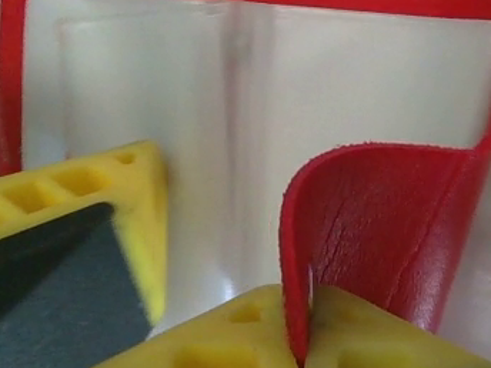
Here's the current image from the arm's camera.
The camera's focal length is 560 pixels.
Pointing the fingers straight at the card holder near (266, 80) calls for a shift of 0.8 centimetres left and 1.7 centimetres up.
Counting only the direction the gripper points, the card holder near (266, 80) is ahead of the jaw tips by 6.0 centimetres.
